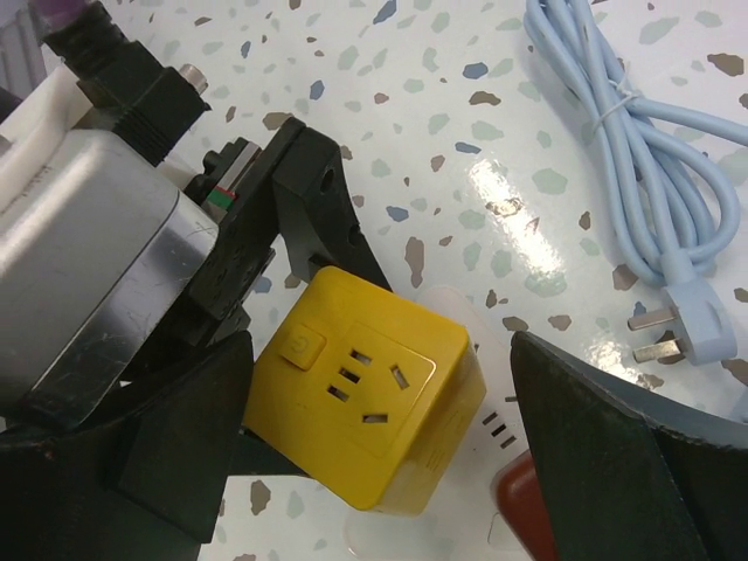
Q1. Give the distance from the end effector fingertips to the yellow socket cube.
A1. 20 mm

Q2. How much reach is still needed along the approach axis to get level with the plug?
A2. 21 mm

Q3. How big is the sideways gap from the hand to the plug, and which way?
A3. 126 mm right

